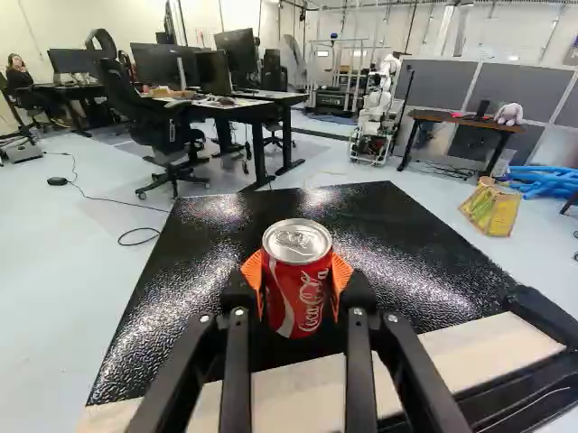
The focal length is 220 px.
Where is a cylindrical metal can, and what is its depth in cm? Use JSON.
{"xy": [298, 250], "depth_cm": 15.6}
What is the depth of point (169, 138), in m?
1.63
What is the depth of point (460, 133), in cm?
265.8
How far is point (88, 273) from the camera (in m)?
1.25
